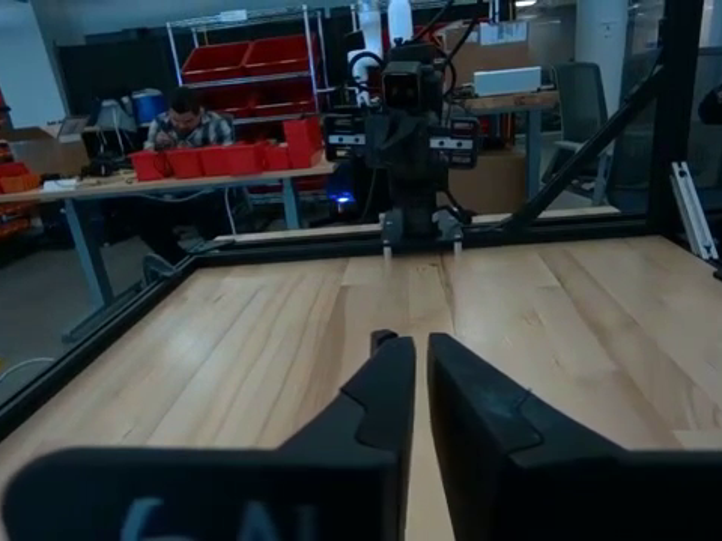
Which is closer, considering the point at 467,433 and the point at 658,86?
the point at 467,433

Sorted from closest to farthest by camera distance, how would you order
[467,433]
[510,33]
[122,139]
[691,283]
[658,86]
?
[467,433]
[691,283]
[658,86]
[510,33]
[122,139]

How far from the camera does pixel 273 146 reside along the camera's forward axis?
2.257m

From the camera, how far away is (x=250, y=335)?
54.7 centimetres

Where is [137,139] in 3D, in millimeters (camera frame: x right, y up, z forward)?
(-1668, 984, 3719)

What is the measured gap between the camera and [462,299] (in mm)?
571

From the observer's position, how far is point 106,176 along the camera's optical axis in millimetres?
2622

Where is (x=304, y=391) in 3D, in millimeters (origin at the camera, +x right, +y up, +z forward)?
(-49, -106, 430)

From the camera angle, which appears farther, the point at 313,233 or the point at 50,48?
the point at 50,48

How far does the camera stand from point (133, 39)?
414.2 cm

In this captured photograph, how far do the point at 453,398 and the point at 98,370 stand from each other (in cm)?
52.0

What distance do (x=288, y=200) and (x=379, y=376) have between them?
2.630 m

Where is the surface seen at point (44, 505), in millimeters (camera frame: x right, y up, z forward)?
(-23, -17, 35)

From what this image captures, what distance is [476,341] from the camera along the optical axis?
47.5 centimetres

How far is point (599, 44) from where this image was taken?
11.884 feet

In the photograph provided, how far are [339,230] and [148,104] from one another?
3448 mm

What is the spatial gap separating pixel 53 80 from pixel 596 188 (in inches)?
178.19

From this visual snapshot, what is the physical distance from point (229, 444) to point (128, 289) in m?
3.008

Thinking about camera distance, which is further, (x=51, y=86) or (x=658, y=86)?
(x=51, y=86)

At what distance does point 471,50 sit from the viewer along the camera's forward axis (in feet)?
7.167

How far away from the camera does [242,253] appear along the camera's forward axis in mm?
801

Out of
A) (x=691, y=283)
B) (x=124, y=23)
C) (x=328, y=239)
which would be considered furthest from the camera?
(x=124, y=23)

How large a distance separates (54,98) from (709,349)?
520.3 cm
